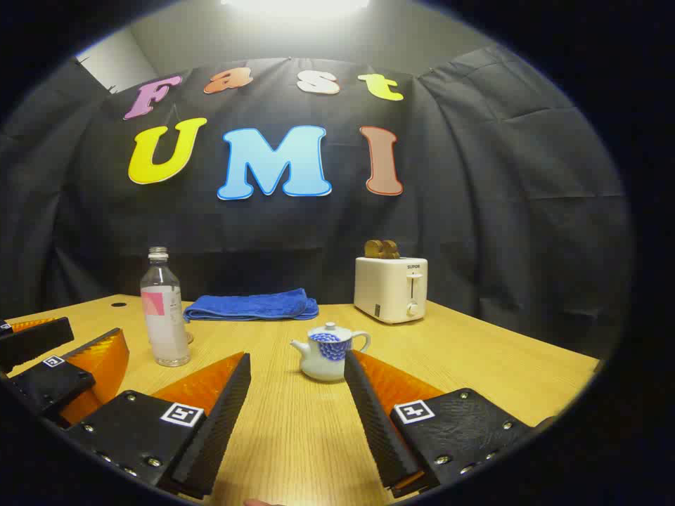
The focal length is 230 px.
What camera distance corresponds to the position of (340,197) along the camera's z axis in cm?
70.5

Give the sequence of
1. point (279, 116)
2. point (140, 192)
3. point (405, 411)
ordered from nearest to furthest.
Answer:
1. point (405, 411)
2. point (140, 192)
3. point (279, 116)

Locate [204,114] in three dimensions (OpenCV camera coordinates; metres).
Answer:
(-0.466, -0.614, 0.585)

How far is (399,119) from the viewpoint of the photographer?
2.560 feet

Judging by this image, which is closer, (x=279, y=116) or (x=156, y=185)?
(x=156, y=185)

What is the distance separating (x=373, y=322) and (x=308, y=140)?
0.67 m

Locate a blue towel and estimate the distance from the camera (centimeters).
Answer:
(251, 308), 52.3 centimeters

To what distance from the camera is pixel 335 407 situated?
19.8cm

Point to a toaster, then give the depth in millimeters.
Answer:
(392, 288), 493 millimeters

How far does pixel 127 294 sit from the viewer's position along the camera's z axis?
0.51 meters

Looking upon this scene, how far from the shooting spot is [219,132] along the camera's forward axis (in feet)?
1.97

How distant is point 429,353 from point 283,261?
49.9 centimetres

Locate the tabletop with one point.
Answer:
(477, 366)

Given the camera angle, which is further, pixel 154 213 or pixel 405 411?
pixel 154 213

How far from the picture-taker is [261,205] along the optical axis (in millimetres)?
641

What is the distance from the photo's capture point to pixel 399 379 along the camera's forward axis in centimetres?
10.4

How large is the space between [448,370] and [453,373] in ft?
0.04

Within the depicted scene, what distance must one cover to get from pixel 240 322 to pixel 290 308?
0.441 ft

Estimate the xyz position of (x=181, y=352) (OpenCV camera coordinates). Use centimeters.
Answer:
(-21.9, 16.7, 23.7)

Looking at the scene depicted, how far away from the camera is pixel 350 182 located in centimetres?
71.3
